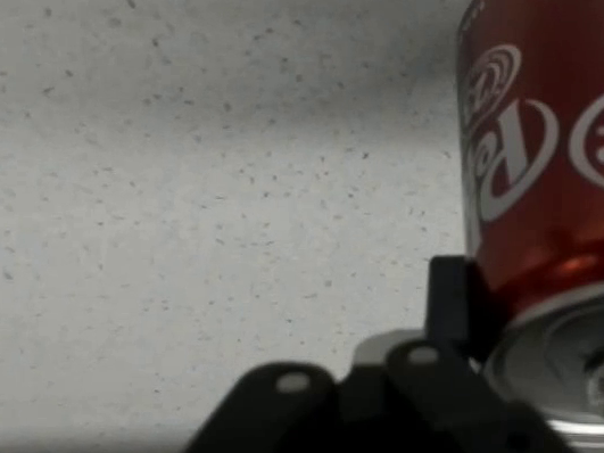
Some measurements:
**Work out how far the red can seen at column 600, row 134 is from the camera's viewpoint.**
149 millimeters.

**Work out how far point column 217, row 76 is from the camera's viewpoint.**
283 millimeters.

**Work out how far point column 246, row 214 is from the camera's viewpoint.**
337 millimeters.

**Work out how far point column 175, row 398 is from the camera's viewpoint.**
454 millimeters.

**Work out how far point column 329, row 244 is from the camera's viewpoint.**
347 millimeters.

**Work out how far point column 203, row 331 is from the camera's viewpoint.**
402 millimeters.

